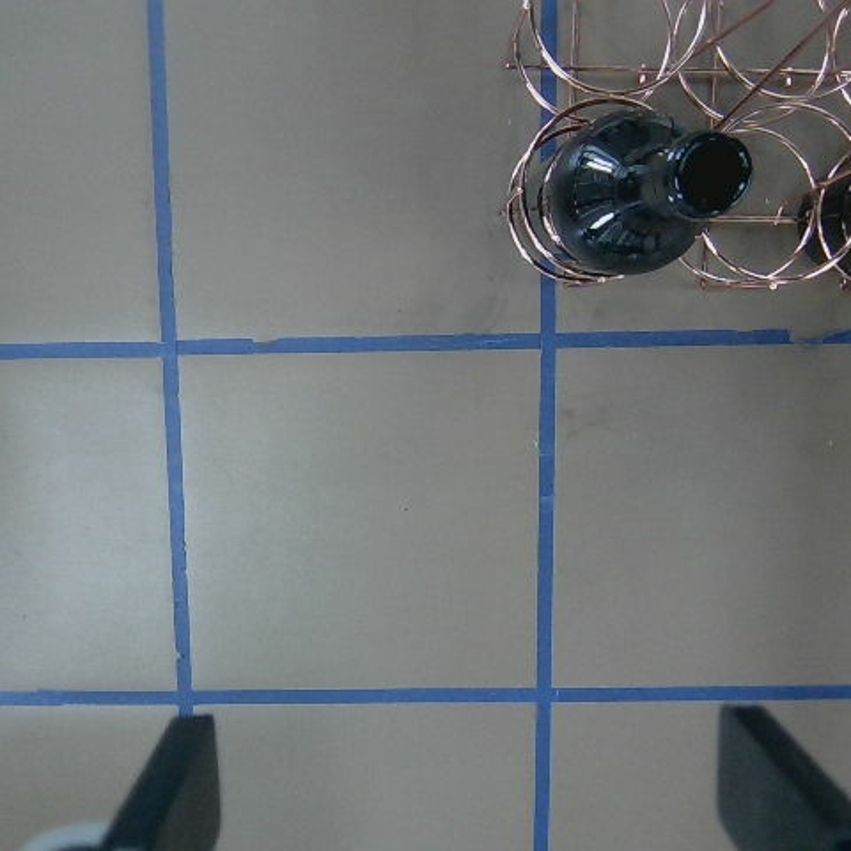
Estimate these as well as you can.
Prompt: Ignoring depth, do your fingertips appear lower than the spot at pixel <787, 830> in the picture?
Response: no

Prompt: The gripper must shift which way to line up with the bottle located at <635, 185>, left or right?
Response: right

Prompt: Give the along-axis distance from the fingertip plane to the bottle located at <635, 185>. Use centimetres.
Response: 18.5 cm

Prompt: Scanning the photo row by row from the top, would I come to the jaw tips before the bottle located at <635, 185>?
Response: no

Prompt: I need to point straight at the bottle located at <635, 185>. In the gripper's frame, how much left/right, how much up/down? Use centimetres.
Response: right: 8.1 cm / up: 13.4 cm

